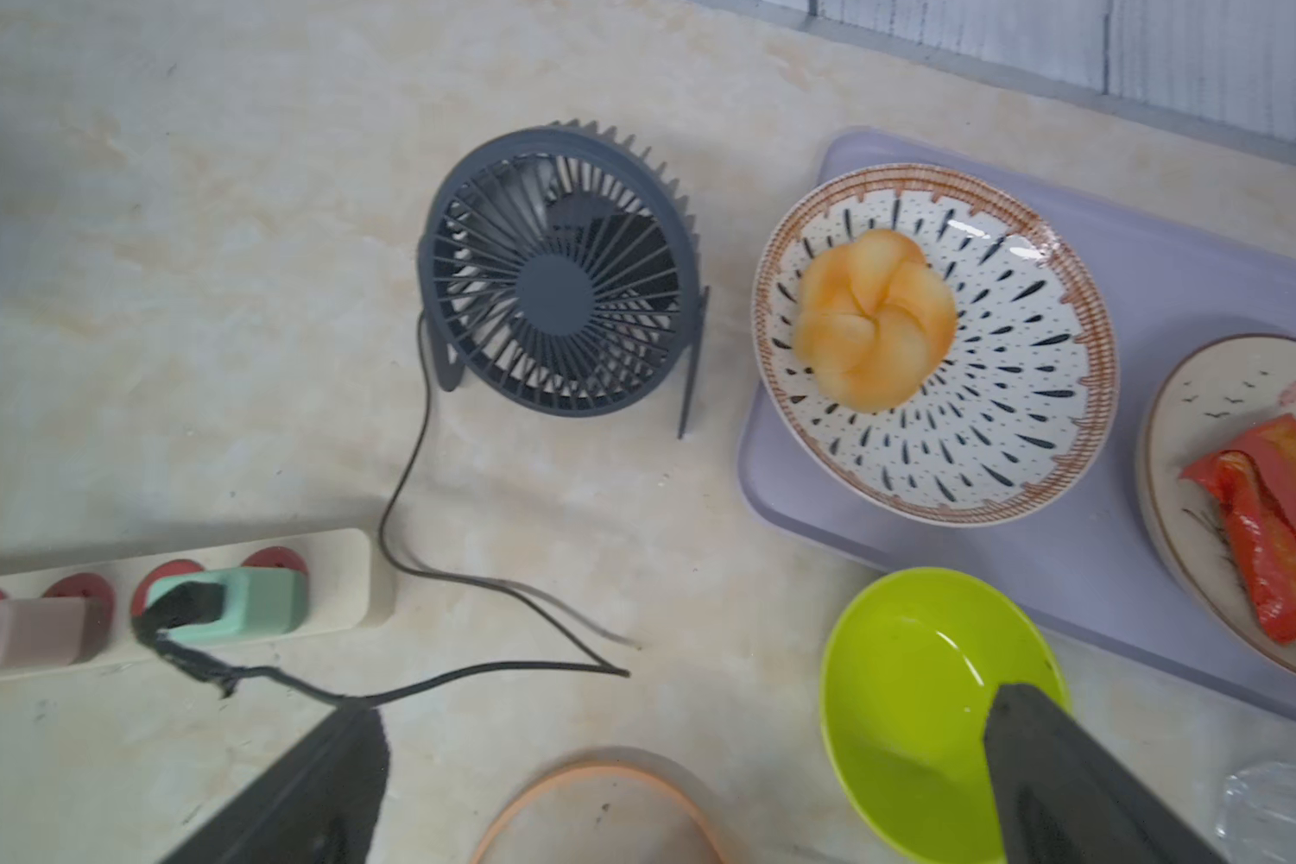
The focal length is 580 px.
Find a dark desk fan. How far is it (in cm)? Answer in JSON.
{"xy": [564, 278], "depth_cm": 26.3}
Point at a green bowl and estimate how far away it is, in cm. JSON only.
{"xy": [913, 681], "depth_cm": 29.2}
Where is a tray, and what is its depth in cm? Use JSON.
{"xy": [1095, 573], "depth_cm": 31.8}
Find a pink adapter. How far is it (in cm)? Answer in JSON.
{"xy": [30, 632], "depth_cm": 23.3}
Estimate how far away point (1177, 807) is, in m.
0.29
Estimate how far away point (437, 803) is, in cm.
27.9
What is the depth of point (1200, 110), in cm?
40.6
